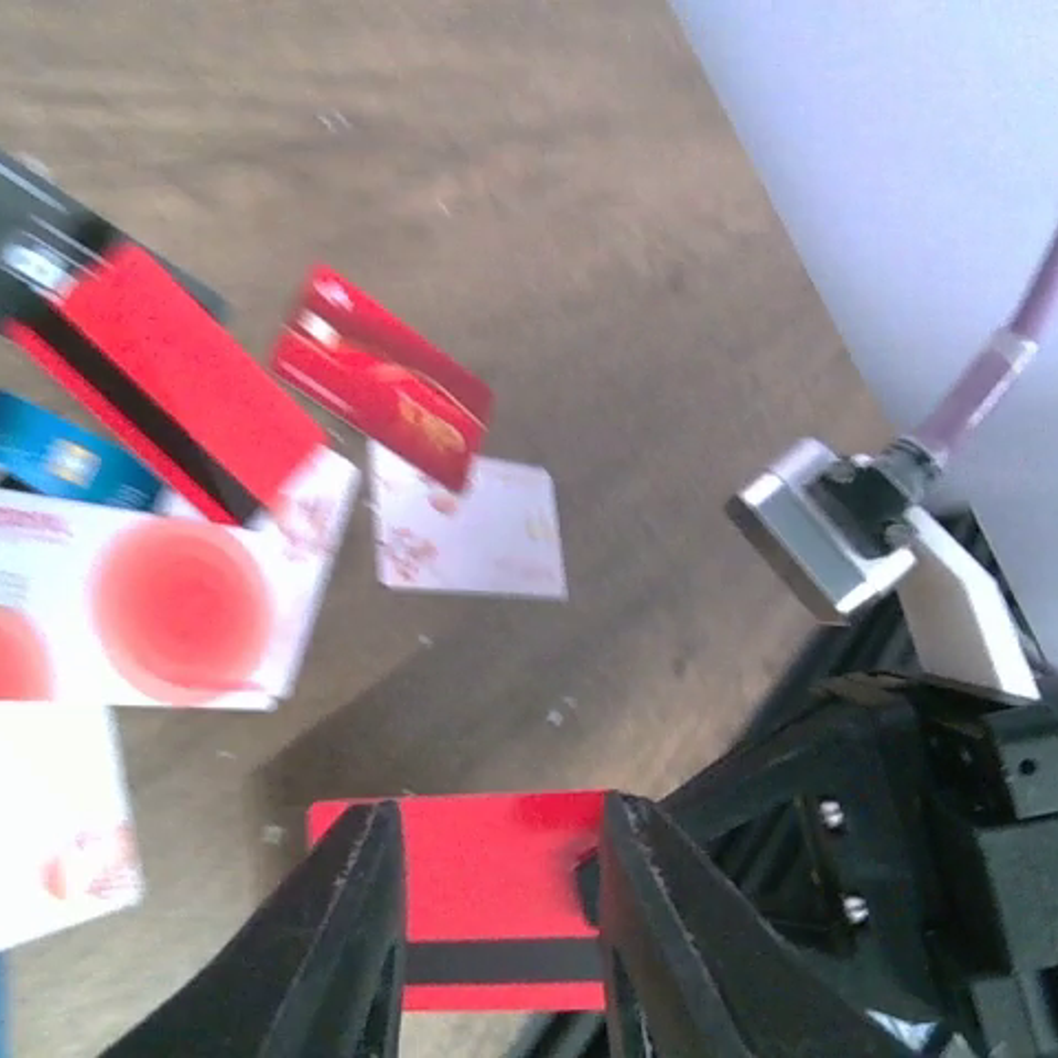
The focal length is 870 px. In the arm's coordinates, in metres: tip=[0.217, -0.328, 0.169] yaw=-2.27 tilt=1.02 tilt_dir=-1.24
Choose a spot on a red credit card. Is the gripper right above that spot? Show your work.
Red credit card: pixel (128, 342)
Where the gripper would land: (86, 872)
Error right in the picture ≈ -0.012 m (measured in the arm's xy plane; from this camera angle, the point appears right of the landing spot)
Error up in the picture ≈ 0.149 m
Picture right, in the arm's axes = (cos(yaw), sin(yaw)) = (cos(-2.27), sin(-2.27)) = (-0.644, -0.765)
Picture up, in the arm's axes = (-sin(yaw), cos(yaw)) = (0.765, -0.644)
Move = error right × picture right + error up × picture up = -0.012 × (-0.644, -0.765) + 0.149 × (0.765, -0.644) = (0.122, -0.087) m
Goal = tip + move = (0.217, -0.328) + (0.122, -0.087) = (0.339, -0.415) m
Length of the move = √(0.122² + (-0.087)²) = 0.150 m
Lined up (within 0.02 m)? 0.150 ≥ 0.02, so no
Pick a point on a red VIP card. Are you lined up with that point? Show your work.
Red VIP card: pixel (501, 937)
Where the gripper would land: (86, 872)
Error right in the picture ≈ 0.085 m
Error up in the picture ≈ -0.015 m
Picture right, in the arm's axes = (cos(yaw), sin(yaw)) = (cos(-2.27), sin(-2.27)) = (-0.644, -0.765)
Picture up, in the arm's axes = (-sin(yaw), cos(yaw)) = (0.765, -0.644)
Move = error right × picture right + error up × picture up = 0.085 × (-0.644, -0.765) + (-0.015) × (0.765, -0.644) = (-0.066, -0.055) m
Goal = tip + move = (0.217, -0.328) + (-0.066, -0.055) = (0.151, -0.383) m
Length of the move = √((-0.066)² + (-0.055)²) = 0.086 m
Lined up (within 0.02 m)? 0.086 ≥ 0.02, so no
